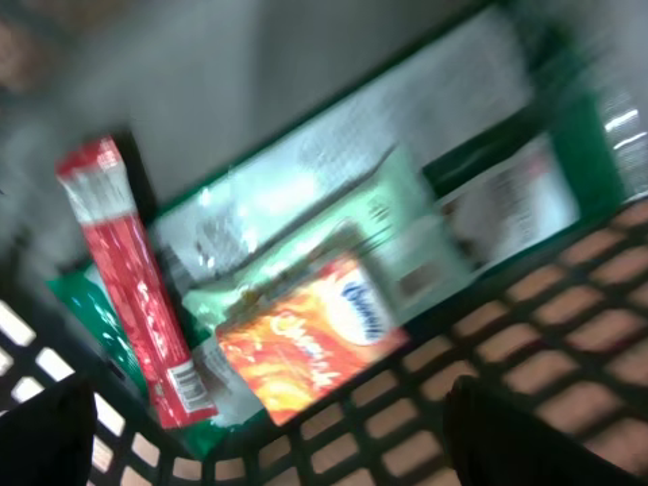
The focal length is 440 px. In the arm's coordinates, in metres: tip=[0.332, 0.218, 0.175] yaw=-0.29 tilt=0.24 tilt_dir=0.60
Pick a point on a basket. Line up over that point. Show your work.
Basket: pixel (574, 330)
Spot straight below the gripper: (230, 236)
Error right in the image ≈ 0.166 m
Error up in the image ≈ -0.038 m
Image right, in the arm's axes = (cos(yaw), sin(yaw)) = (cos(-0.29), sin(-0.29)) = (0.958, -0.286)
Image up, in the arm's axes = (-sin(yaw), cos(yaw)) = (0.286, 0.958)
Move = error right × image right + error up × image up = 0.166 × (0.958, -0.286) + (-0.038) × (0.286, 0.958) = (0.148, -0.084) m
New position = tip + move = (0.332, 0.218) + (0.148, -0.084) = (0.480, 0.134) m
Length of the move = √(0.148² + (-0.084)²) = 0.170 m
Already lined up (within 0.02 m)? 0.170 ≥ 0.02, so no
